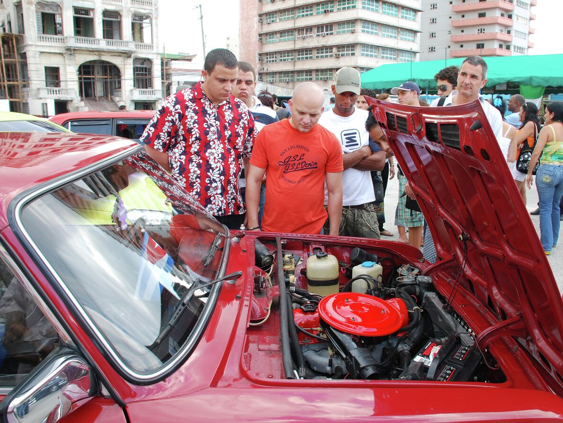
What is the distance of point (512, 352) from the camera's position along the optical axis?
1681 millimetres

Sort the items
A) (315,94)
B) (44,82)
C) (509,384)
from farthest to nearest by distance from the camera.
(44,82) > (315,94) > (509,384)

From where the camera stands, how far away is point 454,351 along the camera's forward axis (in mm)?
1785

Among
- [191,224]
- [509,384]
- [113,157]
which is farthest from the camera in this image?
[191,224]

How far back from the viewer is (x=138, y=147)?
223cm

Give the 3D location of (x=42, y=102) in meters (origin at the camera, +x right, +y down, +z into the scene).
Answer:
(-20.90, -9.52, 36.60)

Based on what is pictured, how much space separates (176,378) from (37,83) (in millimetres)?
42970

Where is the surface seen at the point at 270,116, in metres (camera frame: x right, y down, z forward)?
(-0.13, -1.10, 4.86)

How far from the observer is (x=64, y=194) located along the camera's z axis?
1.47 m

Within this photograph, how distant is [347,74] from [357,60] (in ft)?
187

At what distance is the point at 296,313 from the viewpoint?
2113 millimetres

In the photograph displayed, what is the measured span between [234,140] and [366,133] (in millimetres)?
1344

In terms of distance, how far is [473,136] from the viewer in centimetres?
138

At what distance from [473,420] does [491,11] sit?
7933cm

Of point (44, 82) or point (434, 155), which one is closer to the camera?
point (434, 155)

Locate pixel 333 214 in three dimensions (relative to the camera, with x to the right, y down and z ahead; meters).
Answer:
(0.43, 0.03, 3.50)

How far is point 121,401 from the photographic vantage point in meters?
1.20

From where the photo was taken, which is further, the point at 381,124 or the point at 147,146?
the point at 147,146

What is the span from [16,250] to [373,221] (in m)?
3.20

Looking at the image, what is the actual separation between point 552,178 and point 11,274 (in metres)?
5.90

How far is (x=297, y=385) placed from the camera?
1332mm

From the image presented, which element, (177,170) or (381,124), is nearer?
(381,124)

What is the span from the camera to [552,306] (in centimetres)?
138
